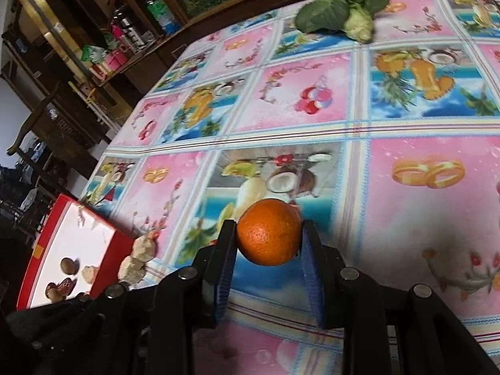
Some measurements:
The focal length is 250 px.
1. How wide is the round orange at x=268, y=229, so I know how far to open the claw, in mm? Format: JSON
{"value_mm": 29}
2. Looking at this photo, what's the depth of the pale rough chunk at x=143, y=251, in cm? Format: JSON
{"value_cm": 19.5}
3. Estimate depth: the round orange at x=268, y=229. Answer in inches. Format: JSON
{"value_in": 4.1}
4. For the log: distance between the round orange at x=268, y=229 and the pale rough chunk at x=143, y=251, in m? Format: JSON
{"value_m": 0.153}
